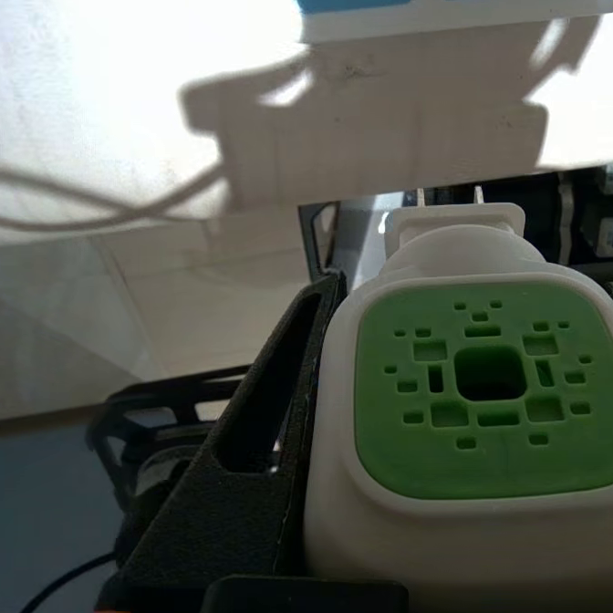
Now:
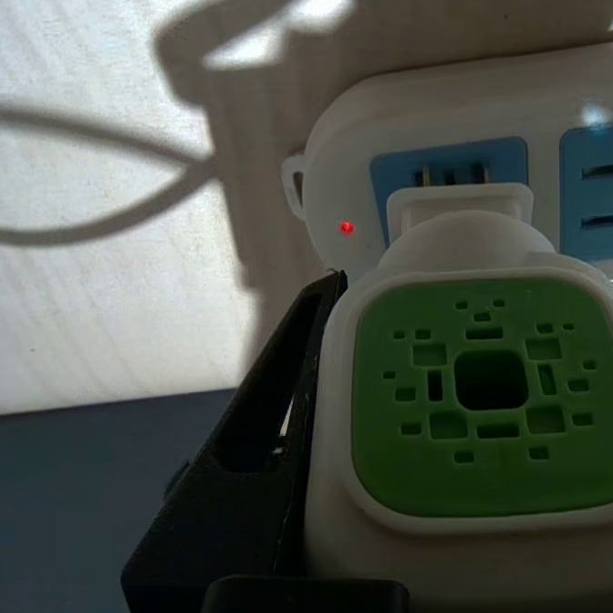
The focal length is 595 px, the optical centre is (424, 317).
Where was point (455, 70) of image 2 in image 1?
out of view
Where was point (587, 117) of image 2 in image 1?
out of view
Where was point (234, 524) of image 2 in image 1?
on the gripper
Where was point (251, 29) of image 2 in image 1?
out of view
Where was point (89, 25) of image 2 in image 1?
out of view
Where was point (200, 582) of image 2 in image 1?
on the gripper
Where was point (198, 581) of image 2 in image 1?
on the gripper
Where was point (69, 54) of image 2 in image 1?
out of view
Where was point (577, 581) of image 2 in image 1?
on the gripper
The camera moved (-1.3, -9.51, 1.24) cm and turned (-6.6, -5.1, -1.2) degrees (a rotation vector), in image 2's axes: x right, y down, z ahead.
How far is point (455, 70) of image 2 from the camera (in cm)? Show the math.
In image 1: out of view, so can't triangulate
Depth by eye ~ 13.8 cm
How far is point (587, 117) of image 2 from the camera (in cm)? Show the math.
In image 1: out of view, so can't triangulate
Depth by eye ~ 12.8 cm
